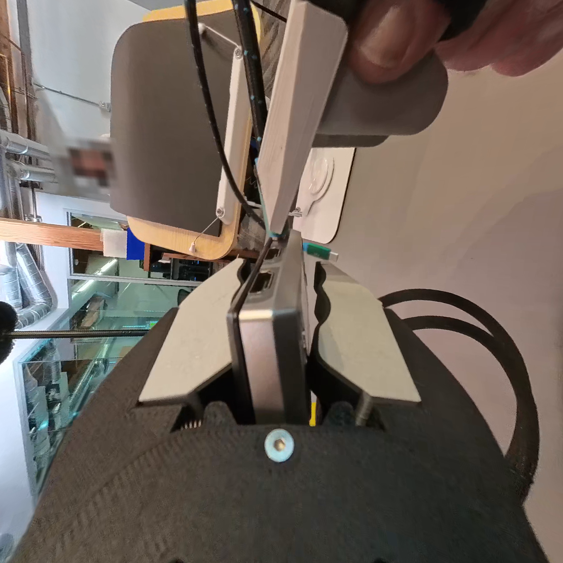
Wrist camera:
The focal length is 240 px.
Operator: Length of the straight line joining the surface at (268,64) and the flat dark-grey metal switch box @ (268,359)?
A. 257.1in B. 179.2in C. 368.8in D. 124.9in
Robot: B
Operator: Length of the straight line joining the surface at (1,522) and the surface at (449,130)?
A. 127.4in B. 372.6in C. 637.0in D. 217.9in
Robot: D
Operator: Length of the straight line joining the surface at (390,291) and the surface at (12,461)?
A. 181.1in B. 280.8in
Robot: A
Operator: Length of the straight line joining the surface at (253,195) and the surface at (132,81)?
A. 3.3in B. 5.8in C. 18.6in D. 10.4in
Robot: D
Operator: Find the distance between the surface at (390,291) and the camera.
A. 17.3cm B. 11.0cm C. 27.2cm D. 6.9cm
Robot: C
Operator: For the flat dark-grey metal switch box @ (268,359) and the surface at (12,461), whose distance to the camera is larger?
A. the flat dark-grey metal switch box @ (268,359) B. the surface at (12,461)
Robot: B
